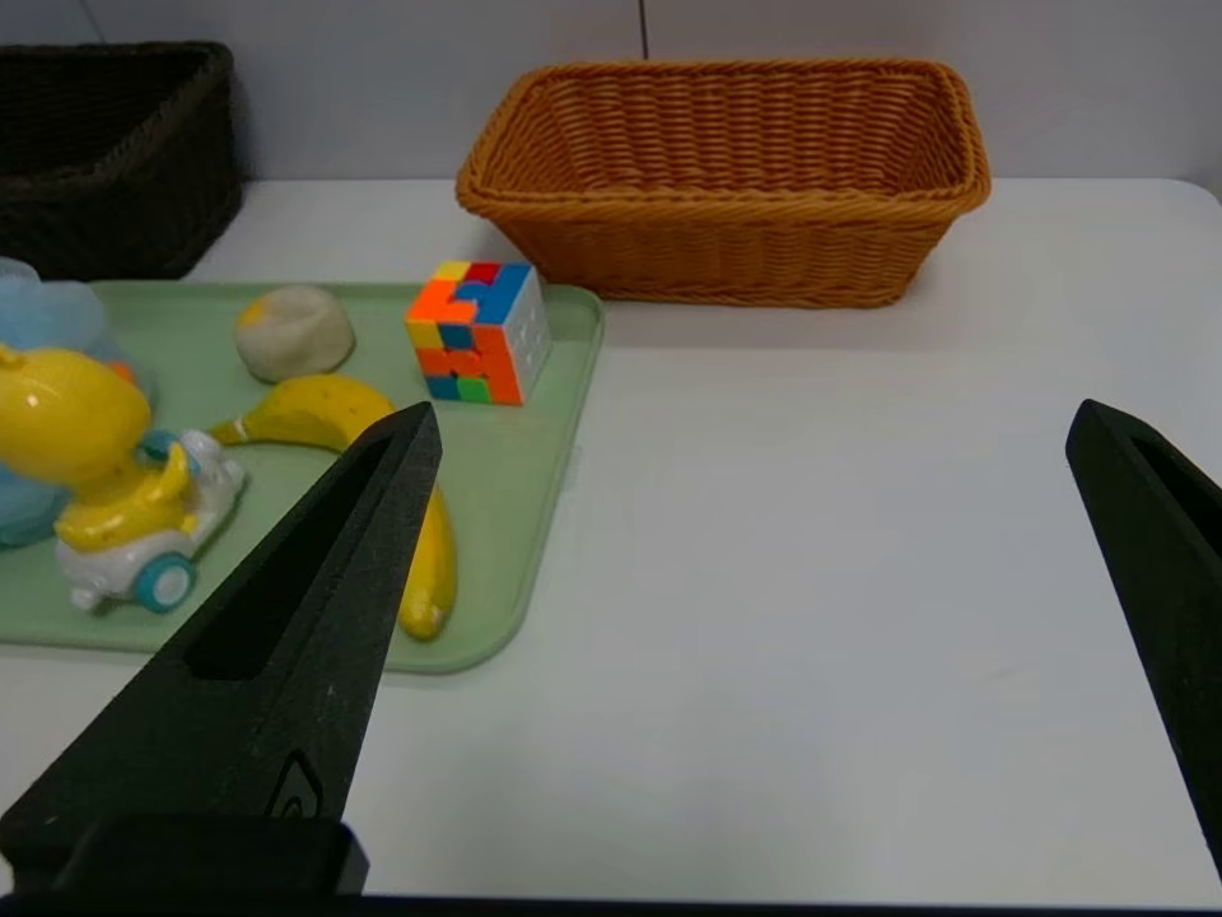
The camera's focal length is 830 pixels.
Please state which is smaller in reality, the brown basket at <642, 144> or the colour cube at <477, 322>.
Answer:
the colour cube
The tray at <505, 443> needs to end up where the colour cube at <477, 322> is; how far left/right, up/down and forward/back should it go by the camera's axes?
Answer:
left 0.011 meters, up 0.061 meters, back 0.016 meters
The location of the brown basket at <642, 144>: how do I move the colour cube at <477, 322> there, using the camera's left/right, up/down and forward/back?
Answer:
right 0.075 meters, up 0.156 meters, forward 0.171 meters
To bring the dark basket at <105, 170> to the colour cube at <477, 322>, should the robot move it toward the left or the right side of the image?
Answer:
right
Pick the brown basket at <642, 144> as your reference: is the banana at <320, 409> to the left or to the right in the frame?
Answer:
left
